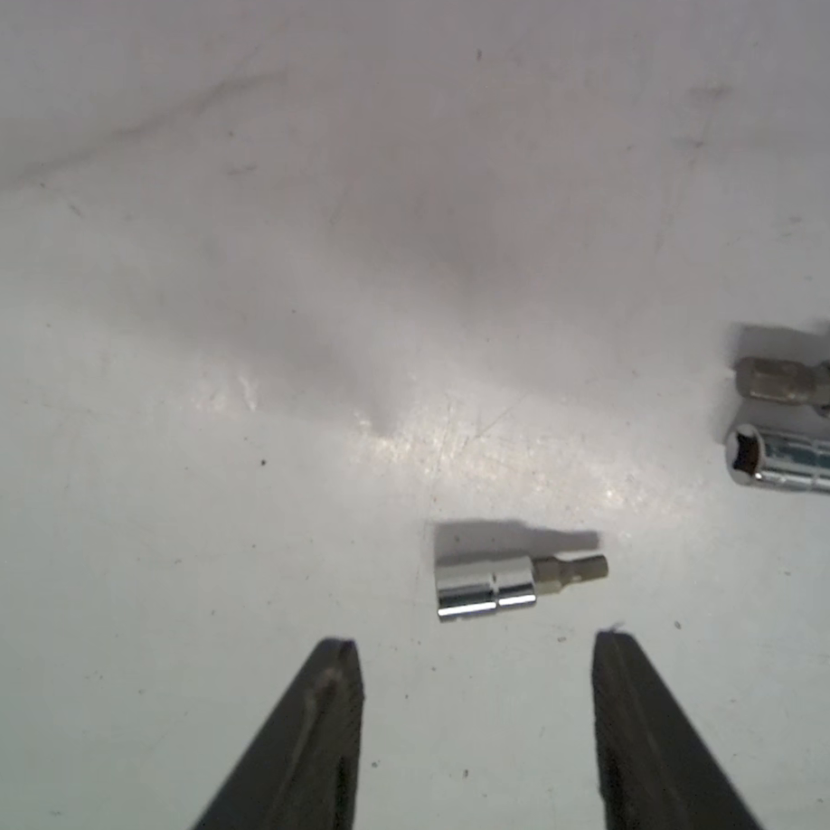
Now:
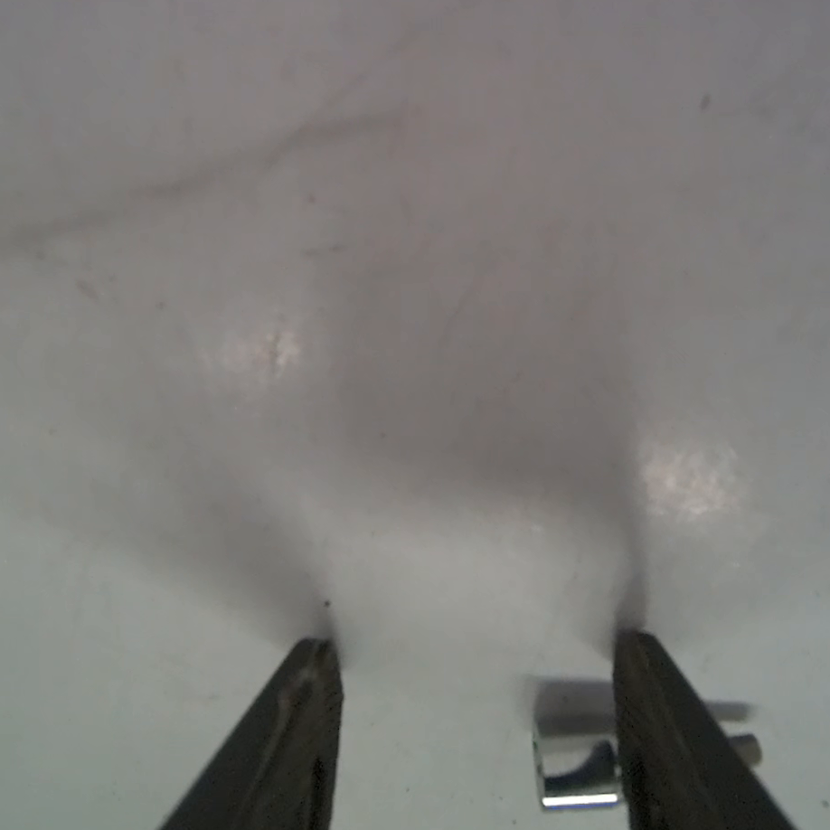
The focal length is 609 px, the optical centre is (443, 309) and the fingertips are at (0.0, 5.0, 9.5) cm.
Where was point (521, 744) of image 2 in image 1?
[427, 586]
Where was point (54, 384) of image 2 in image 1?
[50, 287]
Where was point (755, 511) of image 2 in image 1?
[570, 357]
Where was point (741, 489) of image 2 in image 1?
[556, 339]
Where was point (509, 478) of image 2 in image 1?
[389, 342]
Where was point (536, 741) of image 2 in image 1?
[436, 579]
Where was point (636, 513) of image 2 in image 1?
[486, 366]
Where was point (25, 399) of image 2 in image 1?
[29, 300]
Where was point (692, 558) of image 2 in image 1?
[532, 400]
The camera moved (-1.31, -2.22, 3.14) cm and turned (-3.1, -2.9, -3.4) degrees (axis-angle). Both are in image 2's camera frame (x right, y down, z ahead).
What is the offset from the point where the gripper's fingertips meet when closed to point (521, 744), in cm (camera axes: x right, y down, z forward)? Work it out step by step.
Match in image 1: (427, 586)
Lens distortion: small
With the camera's turn undone = (427, 586) rotated by (3.1, 2.9, 3.4) degrees = (443, 546)
Disparity in y = 546 − 744 = -198 px
Pixels from centre = 546 − 309 = 237 px
Depth = (focal length × move down − pixels from centre × move ahead) / disparity = (609 × (-2.22) − 237 × 3.14) / (-198) = (-1351.98 − 744.18) / (-198) = -2096.16 / (-198) = 10.6 cm
Right of the camera ≈ 1.3 cm
Down from the camera ≈ 7.1 cm
Offset = (right, down, depth) − fingertips = (1.3, 7.1, 10.6) − (0.0, 5.0, 9.5) = (1.3, 2.1, 1.1) cm
Between the fingers? no
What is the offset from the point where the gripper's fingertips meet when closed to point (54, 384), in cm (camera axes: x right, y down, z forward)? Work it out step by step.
Match in image 1: (50, 287)
Lens distortion: small
With the camera's turn undone = (50, 287) rotated by (3.1, 2.9, 3.4) degrees = (94, 233)
Disparity in y = 233 − 384 = -151 px
Pixels from centre = 233 − 309 = -76 px
Depth = (focal length × move down − pixels from centre × move ahead) / disparity = (609 × (-2.22) − (-76) × 3.14) / (-151) = (-1351.98 − (-238.64)) / (-151) = -1113.34 / (-151) = 7.4 cm
Right of the camera = (x − centre x) × depth / focal length = (54 − 443) × 7.4 / 609 = -4.7 cm
Down from the camera = (y − centre y) × depth / focal length = (384 − 309) × 7.4 / 609 = 0.9 cm
Offset = (right, down, depth) − fingertips = (-4.7, 0.9, 7.4) − (0.0, 5.0, 9.5) = (-4.7, -4.1, -2.1) cm
Between the fingers? no
